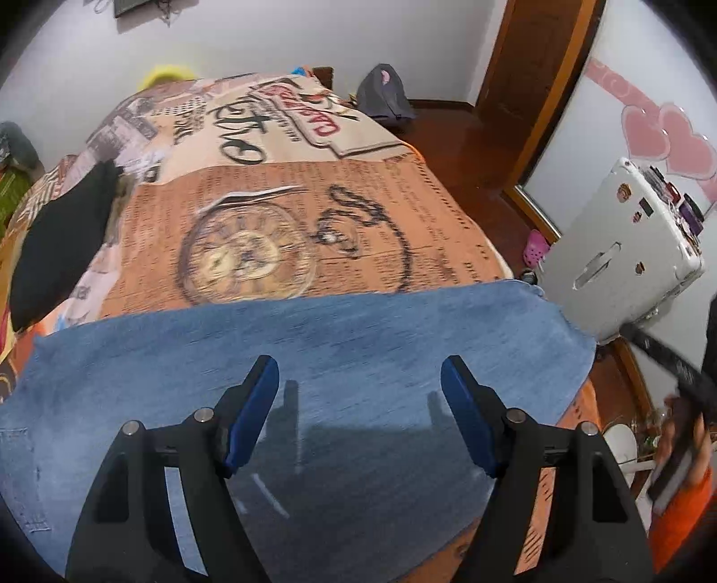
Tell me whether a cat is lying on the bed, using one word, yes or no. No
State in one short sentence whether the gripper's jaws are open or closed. The gripper's jaws are open.
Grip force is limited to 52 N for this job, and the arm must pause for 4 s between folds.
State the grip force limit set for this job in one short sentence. The grip force limit is 52 N.
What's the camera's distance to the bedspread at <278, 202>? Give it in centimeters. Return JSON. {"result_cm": 26.7}
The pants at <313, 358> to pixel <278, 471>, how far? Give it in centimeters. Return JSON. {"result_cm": 6.6}
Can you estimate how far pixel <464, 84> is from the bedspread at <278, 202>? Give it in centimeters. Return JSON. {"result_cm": 215.6}
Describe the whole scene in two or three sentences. A bed with a printed cover showing a pocket watch and lettering fills most of the view, with blue denim fabric spread across the near part and a dark cloth at the left. To the right are a white cabinet-like appliance with items on top, pink heart decorations on the wall and a brown door frame. Black gripper fingers with blue pads reach in from the bottom, and part of a person in orange holding a black device shows at the right edge.
